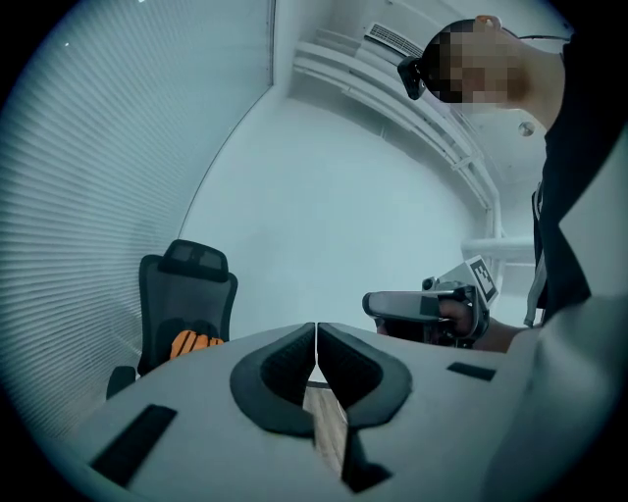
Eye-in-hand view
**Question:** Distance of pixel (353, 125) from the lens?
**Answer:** ~1.27 m

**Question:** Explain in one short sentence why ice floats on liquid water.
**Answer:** Ice floats because water expands as it freezes, making ice less dense than liquid water.

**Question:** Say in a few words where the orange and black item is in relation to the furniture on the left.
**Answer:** On the seat of the office chair.

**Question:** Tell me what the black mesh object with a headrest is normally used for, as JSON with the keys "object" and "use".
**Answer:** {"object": "office chair", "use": "sitting on, usually at a desk"}

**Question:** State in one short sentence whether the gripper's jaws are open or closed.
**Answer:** The gripper is closed or very nearly so, with its two tips meeting.

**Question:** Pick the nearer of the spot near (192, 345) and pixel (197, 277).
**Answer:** the spot near (192, 345)

